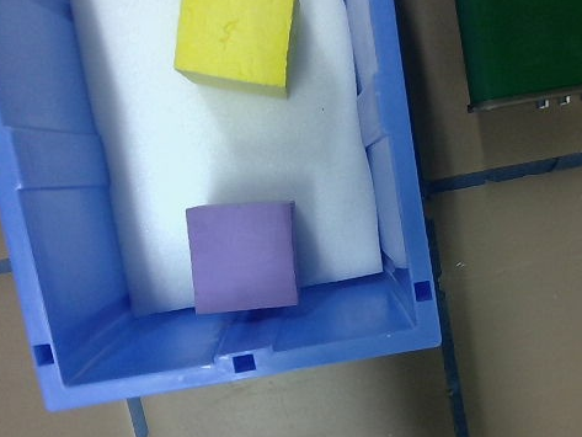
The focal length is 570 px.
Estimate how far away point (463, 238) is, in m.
0.421
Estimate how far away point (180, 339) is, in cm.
33.5
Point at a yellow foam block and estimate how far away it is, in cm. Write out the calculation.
Pixel: (236, 8)
Edges: (180, 19), (290, 32)
Apparent size = sqrt((290 - 180)**2 + (32 - 19)**2) = 111 px
Physical size ~ 6.0 cm
Depth = focal length * physical size / apparent size = 570 * 6.0 / 111 = 30.8 cm
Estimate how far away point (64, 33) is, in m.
0.350
